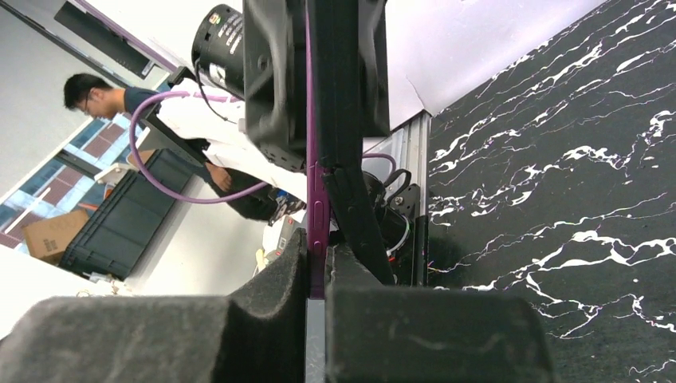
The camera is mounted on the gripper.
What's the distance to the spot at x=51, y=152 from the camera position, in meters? 2.288 m, roughly.
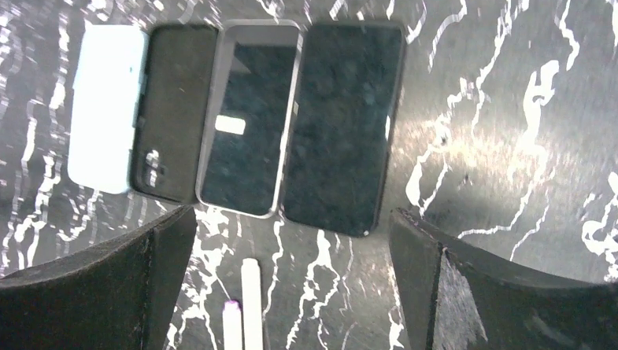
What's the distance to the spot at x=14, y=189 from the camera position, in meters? 0.382 m, roughly.
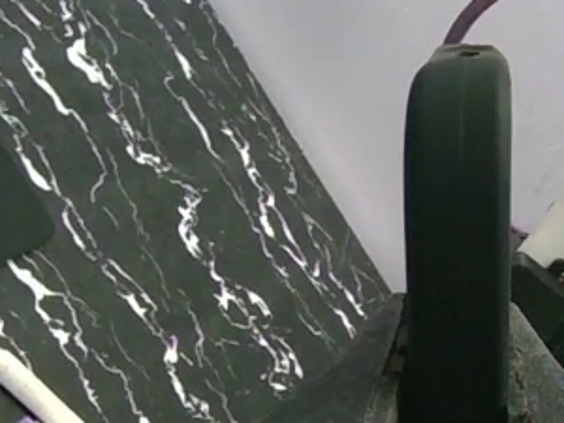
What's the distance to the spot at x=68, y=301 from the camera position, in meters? 0.511 m, roughly.
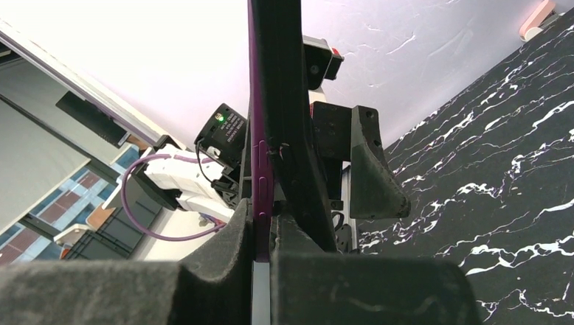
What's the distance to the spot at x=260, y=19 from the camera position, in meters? 0.089 m, roughly.
